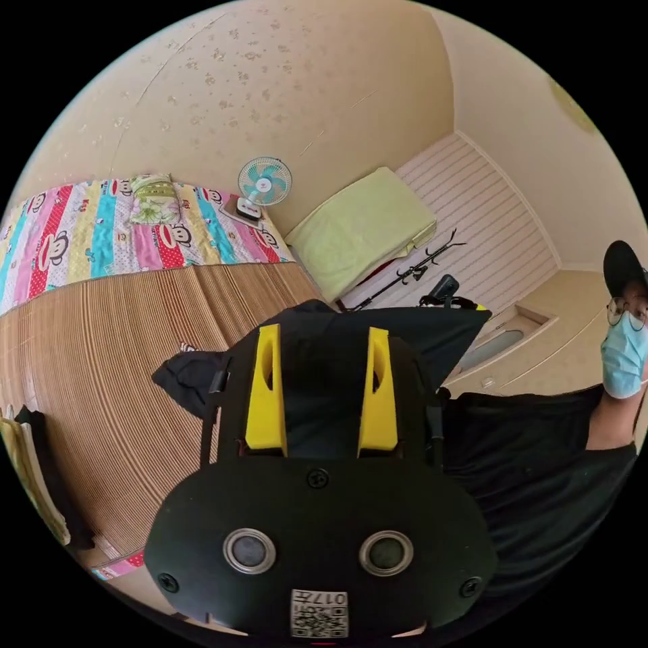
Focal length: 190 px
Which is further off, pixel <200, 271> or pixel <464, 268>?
Pixel <464, 268> sits farther back.
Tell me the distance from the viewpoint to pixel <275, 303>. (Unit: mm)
Its depth is about 942 millimetres.
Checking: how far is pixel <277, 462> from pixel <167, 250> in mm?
Looks like 954 millimetres.
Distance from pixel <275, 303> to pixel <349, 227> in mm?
I get 1493 millimetres.
